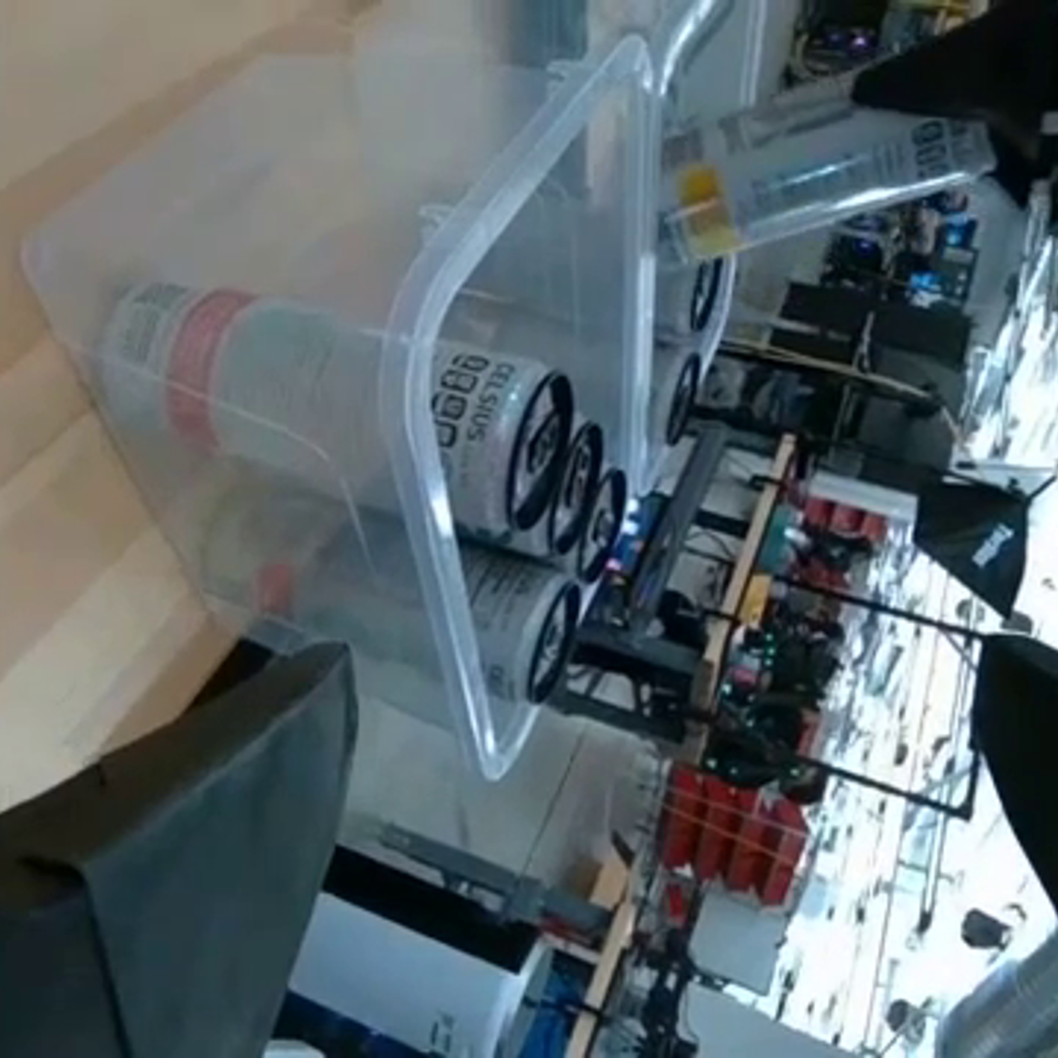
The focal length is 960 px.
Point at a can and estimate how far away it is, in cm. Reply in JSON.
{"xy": [809, 160], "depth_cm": 38.7}
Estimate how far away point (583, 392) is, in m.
0.438
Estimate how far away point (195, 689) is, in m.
0.435
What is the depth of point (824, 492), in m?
3.648
